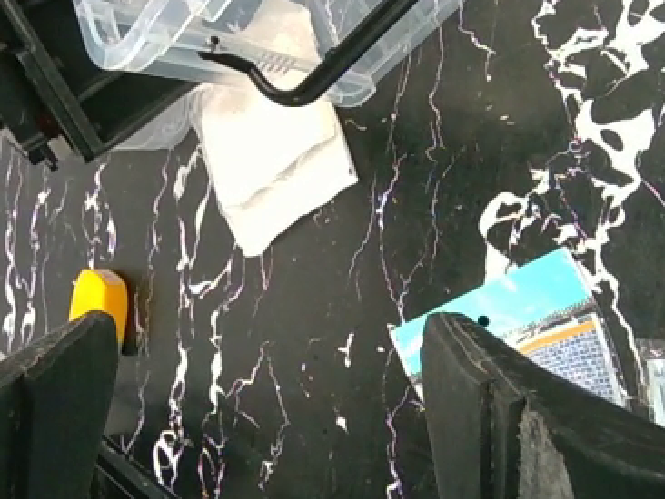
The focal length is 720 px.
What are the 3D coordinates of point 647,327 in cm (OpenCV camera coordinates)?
(10.2, 2.5, 23.5)

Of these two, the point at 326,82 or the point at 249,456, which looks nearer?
the point at 326,82

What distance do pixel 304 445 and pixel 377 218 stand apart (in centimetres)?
11.8

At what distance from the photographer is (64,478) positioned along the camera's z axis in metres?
0.113

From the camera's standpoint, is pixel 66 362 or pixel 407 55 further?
pixel 407 55

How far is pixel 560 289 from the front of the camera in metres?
0.252

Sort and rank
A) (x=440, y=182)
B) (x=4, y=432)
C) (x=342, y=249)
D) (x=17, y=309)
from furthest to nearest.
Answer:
(x=17, y=309), (x=342, y=249), (x=440, y=182), (x=4, y=432)

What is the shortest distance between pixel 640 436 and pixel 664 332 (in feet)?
0.547

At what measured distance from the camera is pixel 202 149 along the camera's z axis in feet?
1.334

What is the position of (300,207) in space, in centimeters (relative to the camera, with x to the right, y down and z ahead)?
(-1.6, -2.0, 34.6)

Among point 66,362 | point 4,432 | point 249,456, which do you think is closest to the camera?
point 4,432

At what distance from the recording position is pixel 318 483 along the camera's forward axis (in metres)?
0.341

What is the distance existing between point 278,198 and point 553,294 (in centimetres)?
15.2

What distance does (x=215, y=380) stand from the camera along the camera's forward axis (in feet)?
1.307

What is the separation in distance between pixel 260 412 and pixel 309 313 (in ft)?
0.214

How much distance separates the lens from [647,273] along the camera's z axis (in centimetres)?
23.5

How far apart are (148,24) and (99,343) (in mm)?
124

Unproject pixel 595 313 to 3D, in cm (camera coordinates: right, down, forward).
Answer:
(8.9, 2.2, 24.7)

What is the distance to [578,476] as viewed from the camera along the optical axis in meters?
0.070

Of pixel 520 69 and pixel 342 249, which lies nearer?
pixel 520 69

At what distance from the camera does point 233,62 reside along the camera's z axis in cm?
24.8

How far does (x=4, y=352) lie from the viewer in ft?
2.023

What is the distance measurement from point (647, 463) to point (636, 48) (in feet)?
0.664
